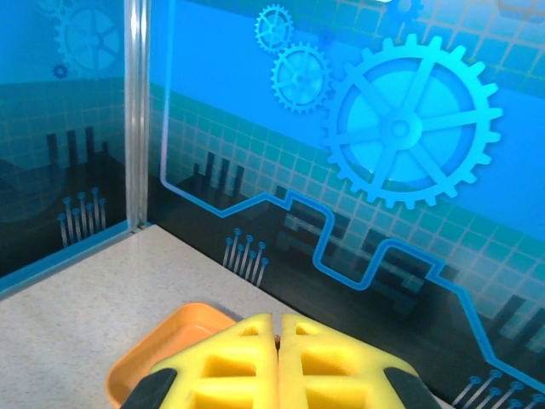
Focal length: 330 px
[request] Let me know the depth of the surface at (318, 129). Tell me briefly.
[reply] 64.1 cm or so.
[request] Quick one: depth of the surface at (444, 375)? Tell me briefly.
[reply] Depth: 68.3 cm.
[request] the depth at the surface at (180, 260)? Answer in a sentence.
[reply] That's 88.1 cm.
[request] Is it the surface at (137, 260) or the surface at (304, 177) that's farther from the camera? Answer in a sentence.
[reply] That's the surface at (137, 260).
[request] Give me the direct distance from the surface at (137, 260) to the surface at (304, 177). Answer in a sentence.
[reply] I'd say 48.1 cm.
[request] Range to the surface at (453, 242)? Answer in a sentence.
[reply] That's 58.7 cm.
